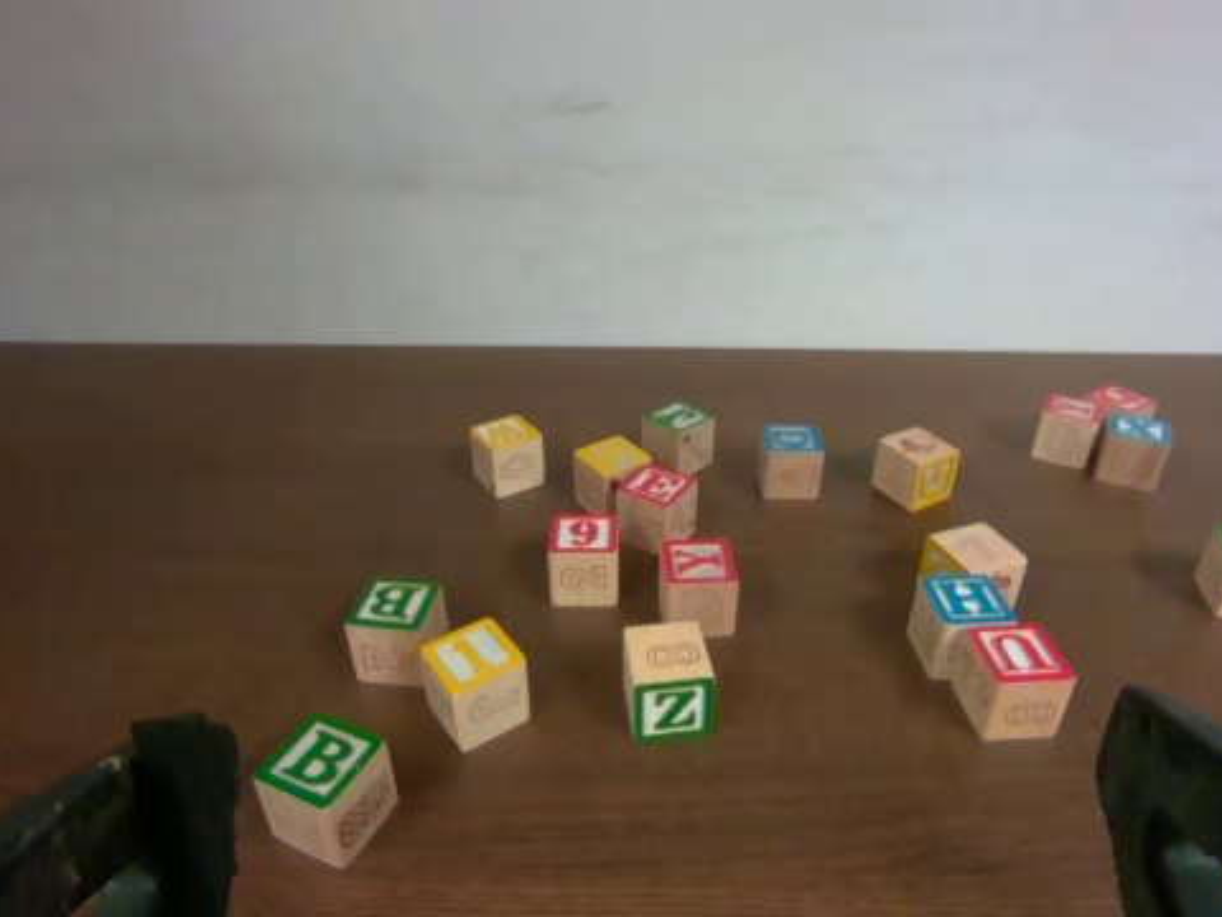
- If I tell a helper to swap the ladybug-marked cube at (x=327, y=790) with the blue-lettered cube at (x=961, y=602), in which direction would they carry the ladybug-marked cube at (x=327, y=790) across the image, left or right?
(A) left (B) right
- B
- To pass between the ladybug-marked cube at (x=327, y=790) and the blue-lettered cube at (x=961, y=602) without going around either, which side of the ladybug-marked cube at (x=327, y=790) should the fingers skim past, left or right?
(A) left (B) right
- B
